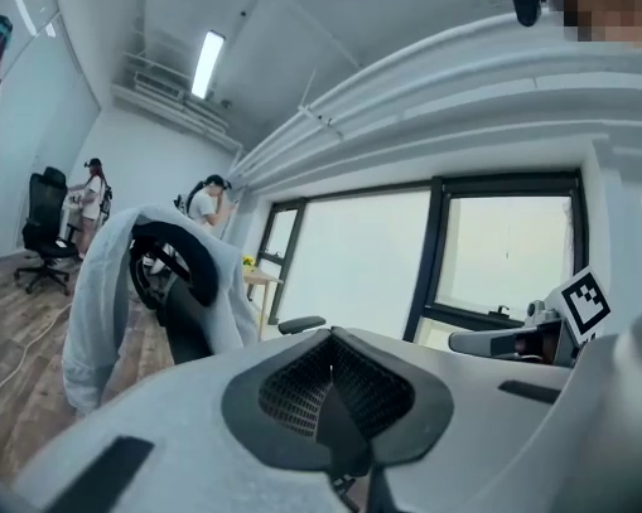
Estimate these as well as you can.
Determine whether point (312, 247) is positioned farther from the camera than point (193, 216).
yes
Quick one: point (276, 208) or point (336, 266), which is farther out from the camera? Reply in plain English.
In terms of distance to the camera, between point (336, 266) and point (276, 208) the larger belongs to point (276, 208).
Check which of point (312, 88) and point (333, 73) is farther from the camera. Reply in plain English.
Of the two, point (312, 88) and point (333, 73), the farther is point (312, 88).
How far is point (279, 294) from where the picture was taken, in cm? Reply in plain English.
The distance from the camera to point (279, 294) is 236 cm.
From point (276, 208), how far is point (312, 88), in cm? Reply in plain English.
Between point (276, 208) and point (312, 88), the distance is 191 cm.
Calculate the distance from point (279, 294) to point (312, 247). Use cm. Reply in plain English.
From point (279, 294) to point (312, 247) it is 73 cm.
